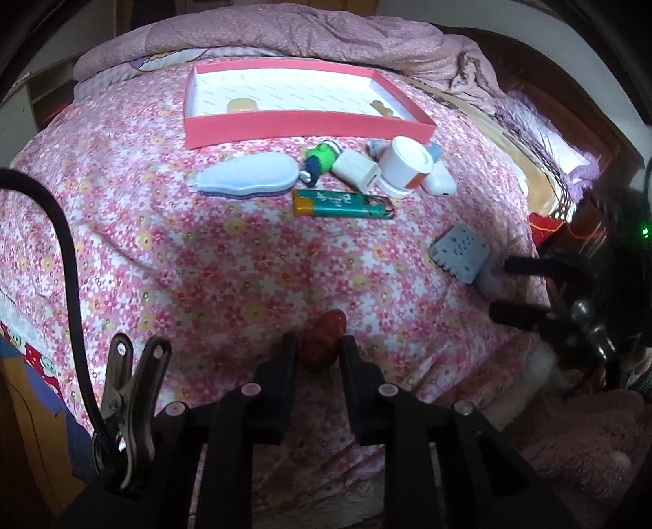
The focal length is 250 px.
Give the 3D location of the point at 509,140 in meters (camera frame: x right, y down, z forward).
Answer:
(0.601, -0.427, 0.505)

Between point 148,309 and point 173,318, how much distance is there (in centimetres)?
1.8

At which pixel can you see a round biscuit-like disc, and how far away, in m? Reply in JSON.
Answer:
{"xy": [242, 105], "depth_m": 0.203}

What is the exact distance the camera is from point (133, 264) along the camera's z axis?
0.13 meters

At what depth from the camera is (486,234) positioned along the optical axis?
0.22 m

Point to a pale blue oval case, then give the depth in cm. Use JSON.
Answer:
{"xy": [246, 179], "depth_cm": 16.5}

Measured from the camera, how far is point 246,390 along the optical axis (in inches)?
2.95

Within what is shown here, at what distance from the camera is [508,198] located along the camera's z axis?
0.27 metres

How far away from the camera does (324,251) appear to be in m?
0.17

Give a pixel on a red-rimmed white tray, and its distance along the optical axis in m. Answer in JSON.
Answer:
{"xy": [306, 123], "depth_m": 0.203}

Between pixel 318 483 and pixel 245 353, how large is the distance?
0.267ft

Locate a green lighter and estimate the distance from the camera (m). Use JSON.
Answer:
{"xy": [342, 203], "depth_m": 0.176}

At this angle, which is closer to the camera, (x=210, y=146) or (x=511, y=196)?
(x=210, y=146)

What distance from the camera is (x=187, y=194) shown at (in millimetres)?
165

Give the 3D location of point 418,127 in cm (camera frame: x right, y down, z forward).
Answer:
(12.2, -17.9, 23.9)

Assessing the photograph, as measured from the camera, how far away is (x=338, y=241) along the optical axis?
17.1cm

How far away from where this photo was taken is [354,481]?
0.10 meters

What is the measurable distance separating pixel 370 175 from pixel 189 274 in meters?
0.15

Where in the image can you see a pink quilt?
(285,36)

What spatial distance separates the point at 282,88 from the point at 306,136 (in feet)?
0.40

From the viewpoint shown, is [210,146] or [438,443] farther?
[210,146]

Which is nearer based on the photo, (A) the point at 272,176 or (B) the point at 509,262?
(A) the point at 272,176

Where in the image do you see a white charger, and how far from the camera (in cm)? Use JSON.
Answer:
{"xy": [356, 173], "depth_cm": 17.9}
